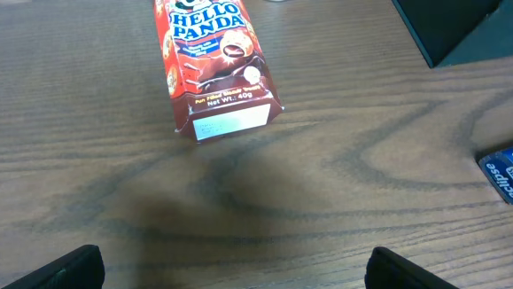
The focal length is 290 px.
Query: To centre the blue Eclipse gum pack in the shot, which way should the camera pan, right or left?
[A] right [B] left
Result: A
Query: If the blue Eclipse gum pack is the target, which direction of camera turn would worsen the aim, left or right?
[A] right [B] left
Result: B
